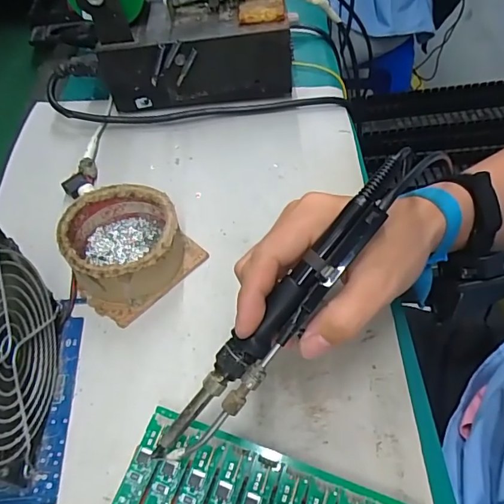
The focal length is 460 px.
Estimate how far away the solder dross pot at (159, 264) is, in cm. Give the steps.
Edges: (77, 189), (164, 294)
Actual span parallel to the image plane ≈ 10.3 cm
Span in the image = √((164 - 77)² + (294 - 189)²) = 136 px
Distance = focal length · actual span / span in the image = 460 · 10.3 / 136 = 34.8 cm
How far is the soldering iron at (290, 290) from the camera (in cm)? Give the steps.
Edges: (431, 153), (156, 459)
Actual span parallel to the image plane ≈ 22.9 cm
Span in the image = √((431 - 156)² + (459 - 153)²) = 411 px
Distance = focal length · actual span / span in the image = 460 · 22.9 / 411 = 25.6 cm
